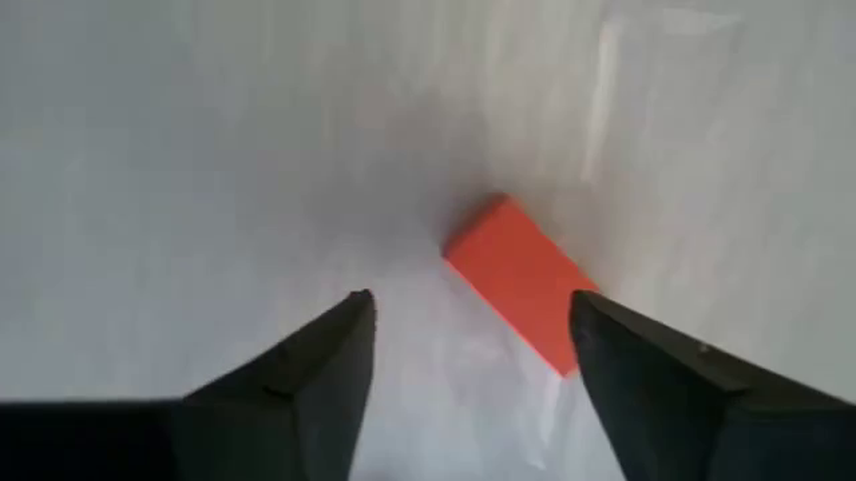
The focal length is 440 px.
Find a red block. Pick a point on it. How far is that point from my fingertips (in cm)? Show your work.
Where the fingertips would meet: at (470, 316), depth: about 10.9 cm
Red block: at (510, 261), depth: about 13.8 cm
Ahead = object depth - fingertip depth = 13.8 - 10.9 = 2.9 cm
Right of the fingertips: about 1.5 cm
Down from the fingertips: about -1.3 cm
Straight-line distance = sqrt(ahead^2 + right^2 + down^2) = sqrt(2.9^2 + 1.5^2 + (-1.3)^2) = 3.5 cm
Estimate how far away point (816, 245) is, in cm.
15.1
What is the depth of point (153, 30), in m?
0.140
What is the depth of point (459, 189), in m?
0.149
